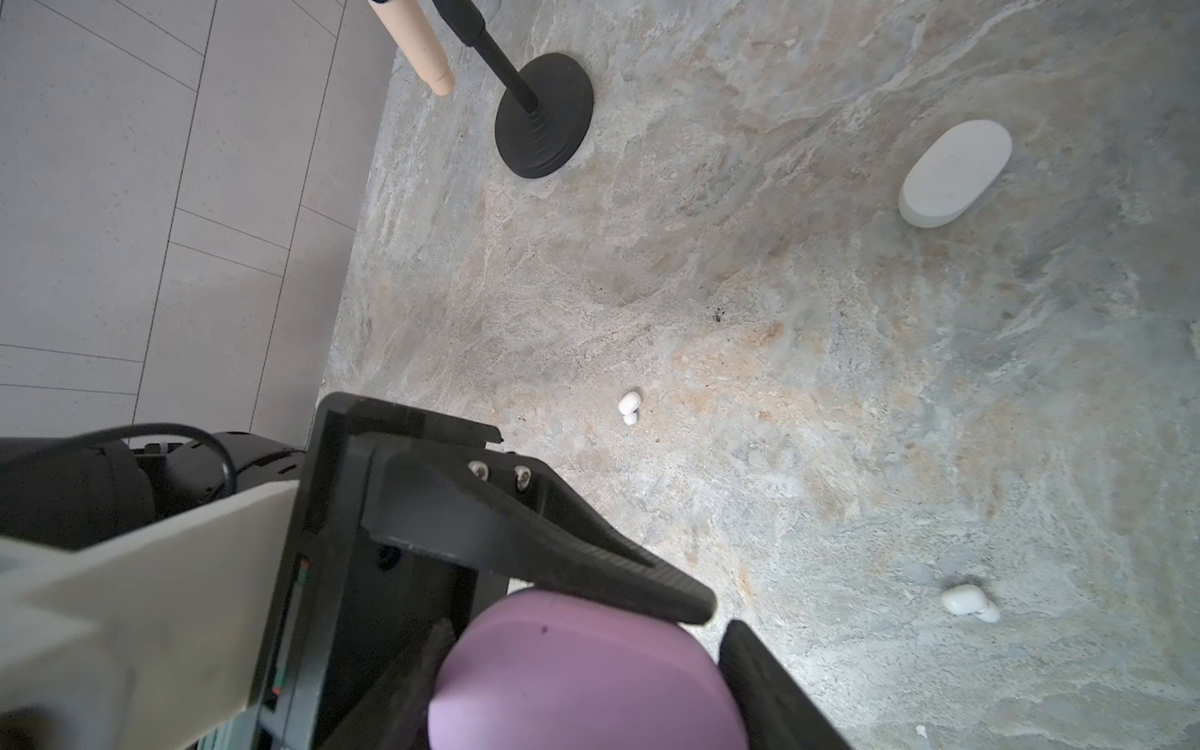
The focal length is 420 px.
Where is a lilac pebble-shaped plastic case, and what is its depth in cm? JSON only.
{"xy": [583, 694], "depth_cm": 7.5}
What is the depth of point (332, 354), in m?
0.603
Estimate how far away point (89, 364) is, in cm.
47.5
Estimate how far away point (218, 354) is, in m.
0.569
